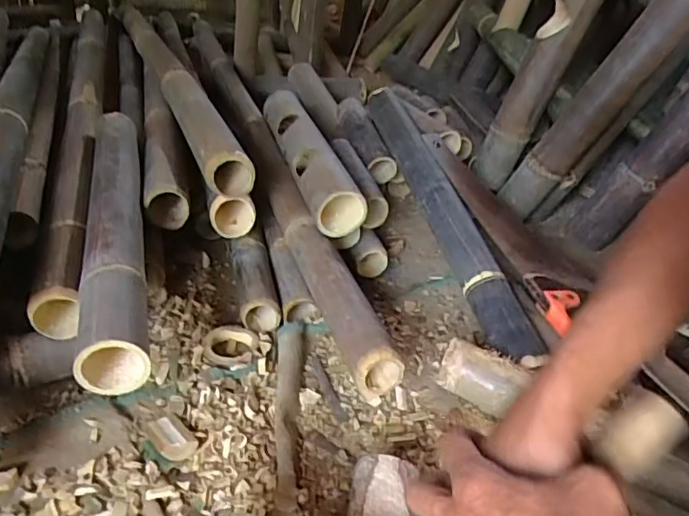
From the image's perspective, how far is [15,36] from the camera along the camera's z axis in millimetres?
1649

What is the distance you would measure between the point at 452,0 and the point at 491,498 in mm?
1814

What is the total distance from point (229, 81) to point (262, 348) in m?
0.85

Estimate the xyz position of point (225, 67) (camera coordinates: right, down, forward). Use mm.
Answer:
(-301, -481, 1387)

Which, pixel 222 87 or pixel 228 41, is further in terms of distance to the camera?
pixel 228 41

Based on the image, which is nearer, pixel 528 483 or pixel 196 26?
pixel 528 483

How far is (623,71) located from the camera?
2.971 ft

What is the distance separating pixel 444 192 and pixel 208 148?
38.4 centimetres

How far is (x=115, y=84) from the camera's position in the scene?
1.26 metres

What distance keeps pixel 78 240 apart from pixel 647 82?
2.944 feet

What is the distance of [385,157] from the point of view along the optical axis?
104.1 centimetres

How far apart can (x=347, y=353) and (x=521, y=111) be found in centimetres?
63.8

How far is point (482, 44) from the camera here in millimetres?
1445

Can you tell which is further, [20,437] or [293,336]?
[293,336]

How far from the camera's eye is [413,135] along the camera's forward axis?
1034 mm

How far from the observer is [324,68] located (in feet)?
5.15

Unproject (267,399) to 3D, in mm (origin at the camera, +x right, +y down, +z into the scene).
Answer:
(-93, 170, 664)

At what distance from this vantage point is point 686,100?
0.91 meters

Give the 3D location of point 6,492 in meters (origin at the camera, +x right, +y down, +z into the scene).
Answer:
(-0.334, 0.233, 0.529)

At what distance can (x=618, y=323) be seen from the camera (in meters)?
0.37

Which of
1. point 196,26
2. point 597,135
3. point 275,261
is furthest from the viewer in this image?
point 196,26

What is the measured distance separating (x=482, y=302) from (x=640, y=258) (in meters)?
0.40

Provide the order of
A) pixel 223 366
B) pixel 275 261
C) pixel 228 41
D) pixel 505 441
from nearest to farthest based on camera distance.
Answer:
1. pixel 505 441
2. pixel 223 366
3. pixel 275 261
4. pixel 228 41
